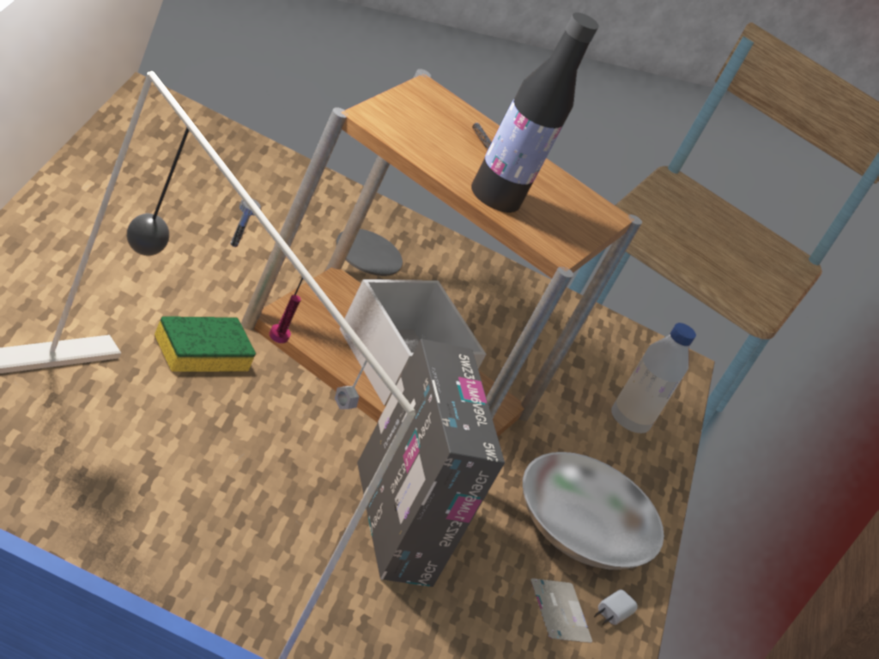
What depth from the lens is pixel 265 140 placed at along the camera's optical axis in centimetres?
245.9

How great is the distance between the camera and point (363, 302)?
6.930 feet

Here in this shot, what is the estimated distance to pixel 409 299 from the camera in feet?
7.12

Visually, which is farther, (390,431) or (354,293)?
(354,293)

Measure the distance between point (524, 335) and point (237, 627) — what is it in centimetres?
44.9

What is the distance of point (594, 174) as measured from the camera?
485.7 cm

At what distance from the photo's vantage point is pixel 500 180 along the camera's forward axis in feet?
6.22

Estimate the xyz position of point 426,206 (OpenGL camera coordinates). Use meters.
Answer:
(-0.033, 0.307, -4.373)

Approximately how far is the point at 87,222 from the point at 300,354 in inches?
12.39

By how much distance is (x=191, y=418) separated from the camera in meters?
1.95

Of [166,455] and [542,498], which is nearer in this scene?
[166,455]

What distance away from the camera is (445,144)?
198.2cm

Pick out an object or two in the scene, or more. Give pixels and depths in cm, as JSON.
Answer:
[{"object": "coaster", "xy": [373, 254], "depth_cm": 233.9}]

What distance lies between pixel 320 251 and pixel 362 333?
224mm

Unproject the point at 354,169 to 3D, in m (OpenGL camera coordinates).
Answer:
(-0.213, 0.399, -4.372)

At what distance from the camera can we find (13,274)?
2.02 meters

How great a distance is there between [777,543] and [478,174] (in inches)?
85.53
